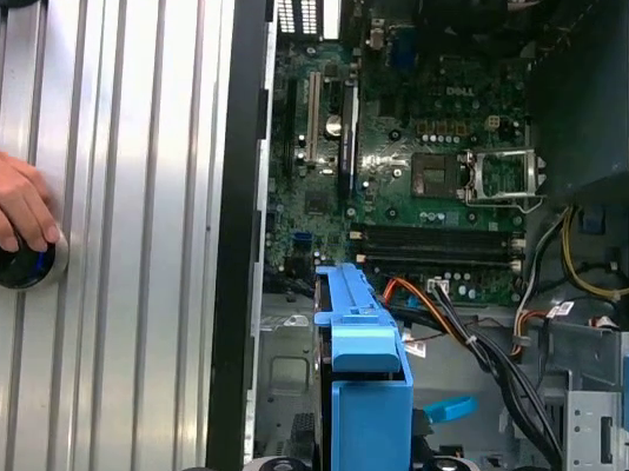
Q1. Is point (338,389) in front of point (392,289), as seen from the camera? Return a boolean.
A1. true

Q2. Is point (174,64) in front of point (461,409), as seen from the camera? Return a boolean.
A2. false

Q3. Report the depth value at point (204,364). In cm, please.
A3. roughly 44.3 centimeters

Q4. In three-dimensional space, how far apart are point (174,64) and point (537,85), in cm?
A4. roughly 35.5 centimeters

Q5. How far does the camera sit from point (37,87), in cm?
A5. roughly 48.3 centimeters

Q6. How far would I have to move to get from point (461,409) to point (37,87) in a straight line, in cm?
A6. roughly 49.5 centimeters

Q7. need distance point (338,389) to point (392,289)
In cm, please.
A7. roughly 29.2 centimeters

